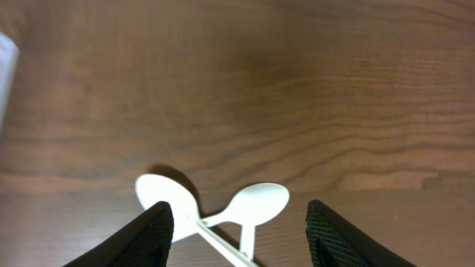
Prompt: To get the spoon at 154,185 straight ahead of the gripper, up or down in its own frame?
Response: Down.

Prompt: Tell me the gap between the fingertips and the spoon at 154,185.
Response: 154 mm.

